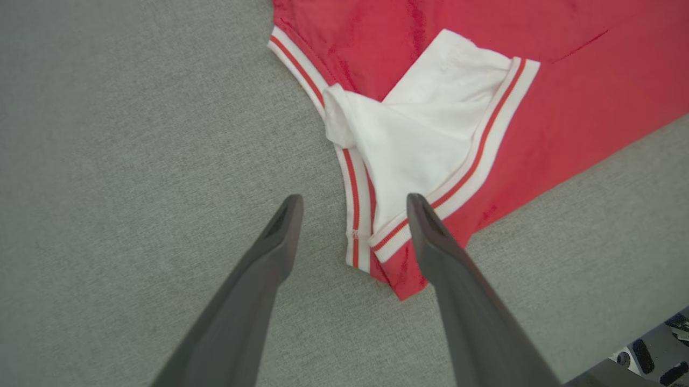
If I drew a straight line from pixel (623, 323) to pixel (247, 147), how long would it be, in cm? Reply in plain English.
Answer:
A string stretched from pixel (623, 323) to pixel (247, 147) would measure 30.7cm.
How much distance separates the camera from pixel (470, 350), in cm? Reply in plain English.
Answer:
Along the camera's viewing axis, pixel (470, 350) is 5.9cm out.
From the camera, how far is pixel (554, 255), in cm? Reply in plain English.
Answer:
The depth at pixel (554, 255) is 17.8cm.
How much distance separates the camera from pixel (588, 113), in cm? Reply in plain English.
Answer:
The camera sees pixel (588, 113) at a depth of 17.0cm.
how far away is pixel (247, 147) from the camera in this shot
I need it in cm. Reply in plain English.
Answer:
Pixel (247, 147) has a depth from the camera of 17.5cm.
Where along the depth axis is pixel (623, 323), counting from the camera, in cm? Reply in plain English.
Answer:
As far as I can tell, pixel (623, 323) is 18.6cm from the camera.
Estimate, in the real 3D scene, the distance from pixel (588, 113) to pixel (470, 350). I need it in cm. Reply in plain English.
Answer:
As the crow flies, pixel (588, 113) to pixel (470, 350) is 19.6cm.
